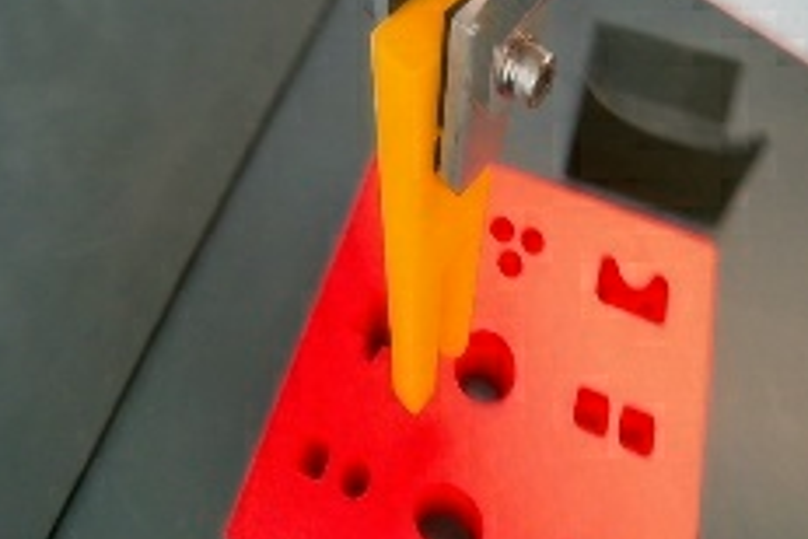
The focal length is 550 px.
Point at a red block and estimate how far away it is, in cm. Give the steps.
Position in the image: (540, 519)
Edges: (299, 354), (696, 499)
Apparent size = sqrt((696 - 299)^2 + (499 - 354)^2) = 423 px
Actual size: about 22.6 cm
Depth = focal length * actual size / apparent size = 550 * 22.6 / 423 = 29.4 cm
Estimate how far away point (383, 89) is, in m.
0.132
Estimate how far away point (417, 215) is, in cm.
15.7
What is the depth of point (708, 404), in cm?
35.4
